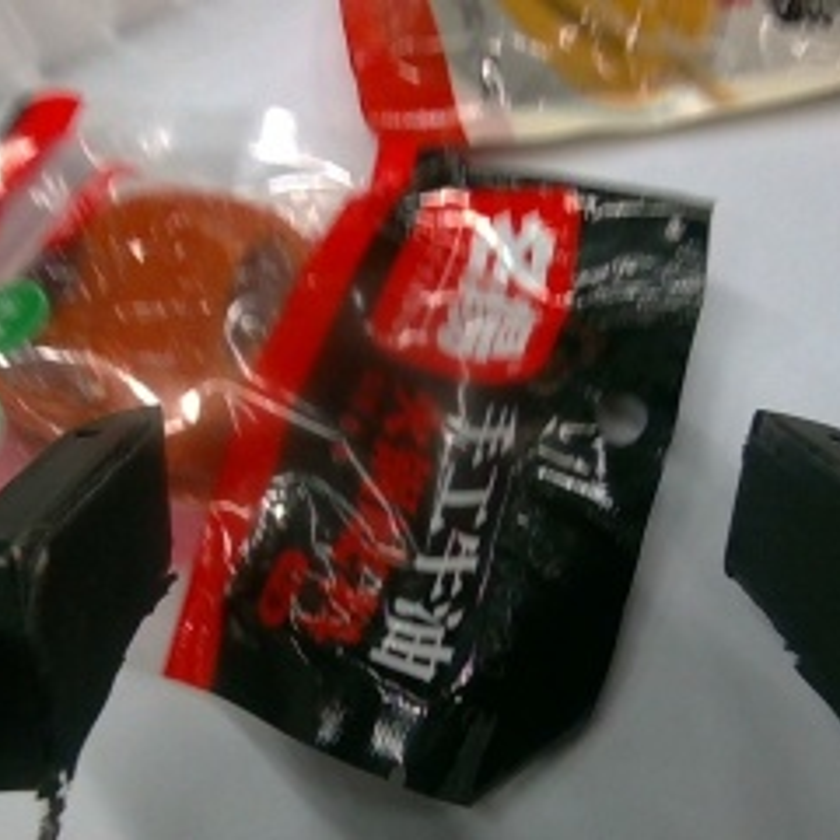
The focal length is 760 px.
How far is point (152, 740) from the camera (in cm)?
11.3
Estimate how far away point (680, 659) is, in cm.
11.0
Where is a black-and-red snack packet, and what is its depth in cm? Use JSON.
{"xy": [460, 407], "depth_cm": 12.3}
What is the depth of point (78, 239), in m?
0.14
